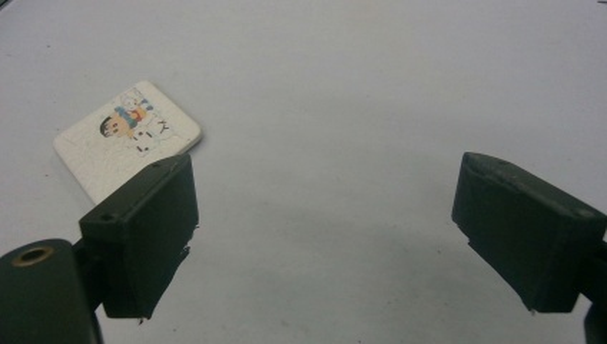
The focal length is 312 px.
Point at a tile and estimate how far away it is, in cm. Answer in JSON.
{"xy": [128, 141], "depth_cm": 15.3}
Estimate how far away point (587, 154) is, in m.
0.142
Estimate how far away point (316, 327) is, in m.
0.113
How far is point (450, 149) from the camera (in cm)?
14.7
